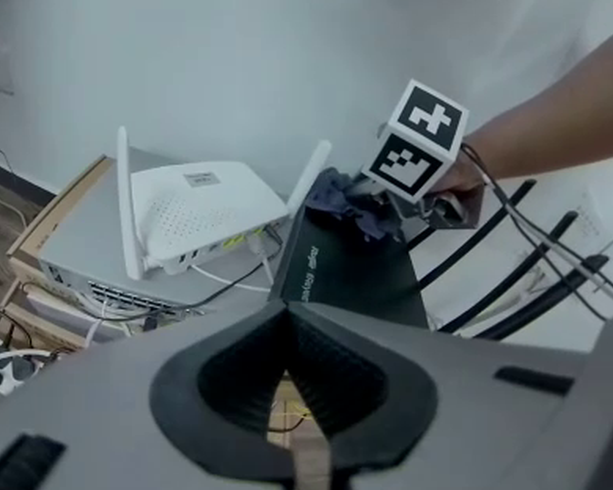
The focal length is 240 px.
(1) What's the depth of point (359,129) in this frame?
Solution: 34.4 centimeters.
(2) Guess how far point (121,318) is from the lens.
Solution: 19.6 centimeters.
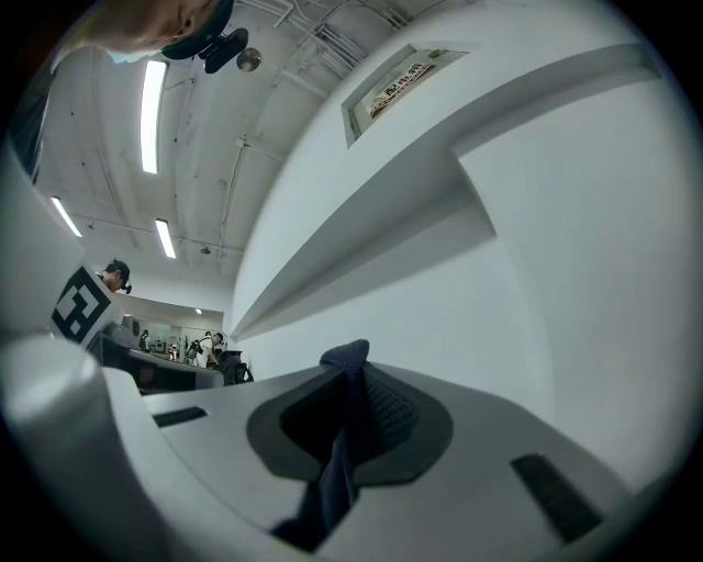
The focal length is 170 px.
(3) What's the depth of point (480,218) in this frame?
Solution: 27.9 centimeters.
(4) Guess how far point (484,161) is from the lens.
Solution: 18.3 centimeters.
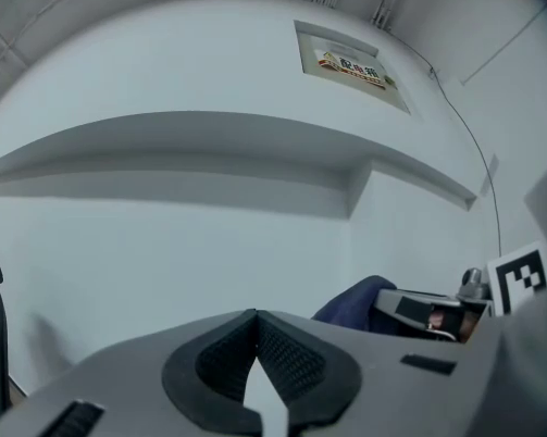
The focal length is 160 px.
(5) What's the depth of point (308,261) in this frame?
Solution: 43.6 centimeters.
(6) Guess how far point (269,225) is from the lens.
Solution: 43.7 centimeters.
